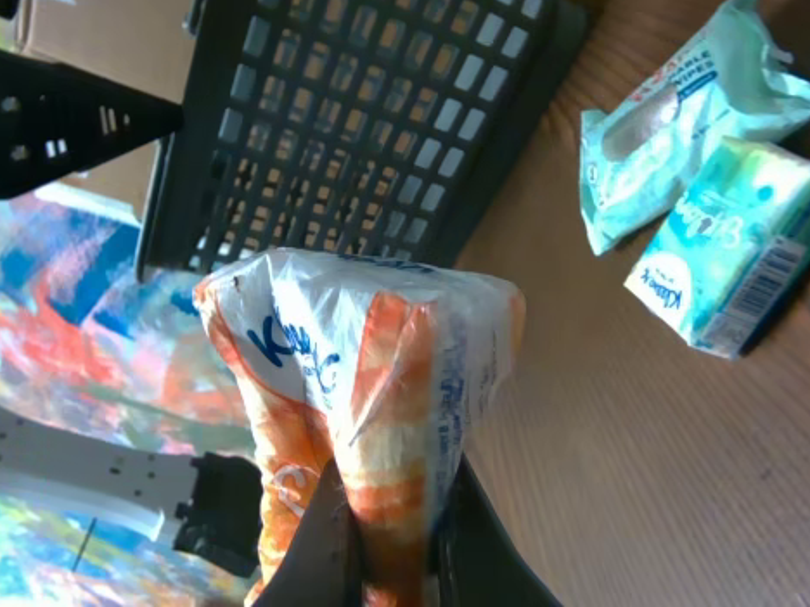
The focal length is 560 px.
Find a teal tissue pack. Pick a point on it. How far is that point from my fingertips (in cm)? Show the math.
Where the fingertips would meet: pixel (376, 499), depth ≈ 9.5 cm
Teal tissue pack: pixel (765, 203), depth ≈ 19.3 cm
Forward = object depth - fingertip depth = 19.3 - 9.5 = 9.8 cm
Right of the fingertips ≈ 13.5 cm
Down from the fingertips ≈ -6.6 cm
Straight-line distance = √(forward² + right² + down²) = √(9.8² + 13.5² + (-6.6)²) = 17.9 cm
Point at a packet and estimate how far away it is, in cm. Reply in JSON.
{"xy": [722, 94], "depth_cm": 22.7}
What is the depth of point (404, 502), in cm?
7.3
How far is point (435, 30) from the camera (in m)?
0.41
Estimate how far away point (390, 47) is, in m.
0.42
